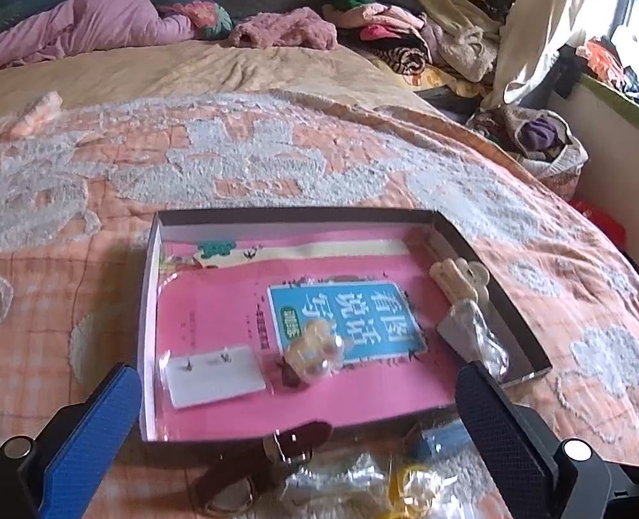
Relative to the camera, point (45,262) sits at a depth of 11.8 inches.
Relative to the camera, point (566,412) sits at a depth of 10.9 inches.
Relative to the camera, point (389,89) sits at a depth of 39.1 inches.
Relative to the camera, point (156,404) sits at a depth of 9.0 inches.
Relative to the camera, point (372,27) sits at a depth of 57.6 inches.
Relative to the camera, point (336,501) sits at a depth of 7.9 inches.
